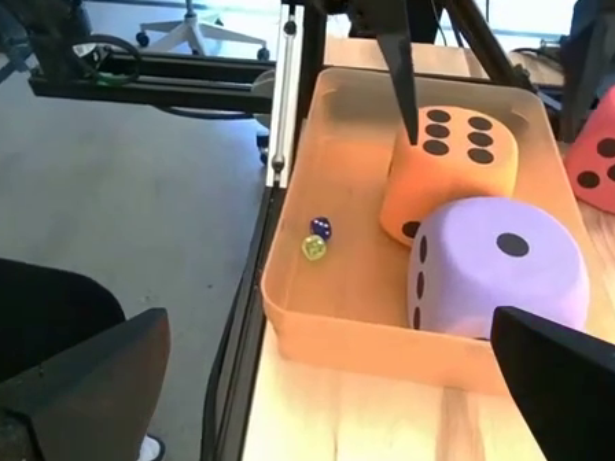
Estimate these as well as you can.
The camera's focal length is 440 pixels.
What planar nudge makes the fingers point straight at the orange die? Answer in metres.

Right by 0.086 m; up by 0.006 m

